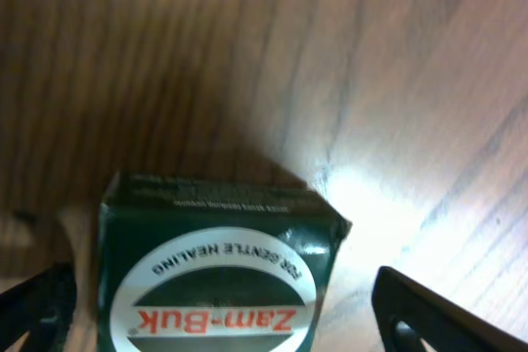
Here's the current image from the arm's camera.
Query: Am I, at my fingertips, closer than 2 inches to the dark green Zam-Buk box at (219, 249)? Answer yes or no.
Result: Yes
